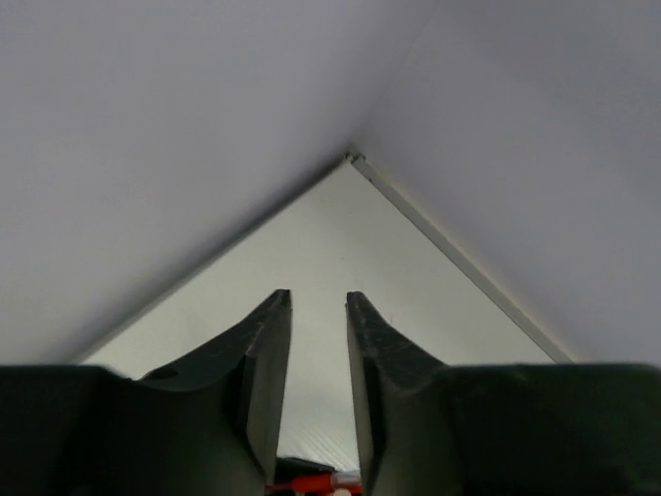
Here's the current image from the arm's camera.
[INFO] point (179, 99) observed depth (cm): 22.2
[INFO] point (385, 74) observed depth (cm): 46.4
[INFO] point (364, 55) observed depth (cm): 37.3
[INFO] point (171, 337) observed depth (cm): 37.3
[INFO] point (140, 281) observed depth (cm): 36.9
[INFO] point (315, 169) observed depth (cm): 53.7
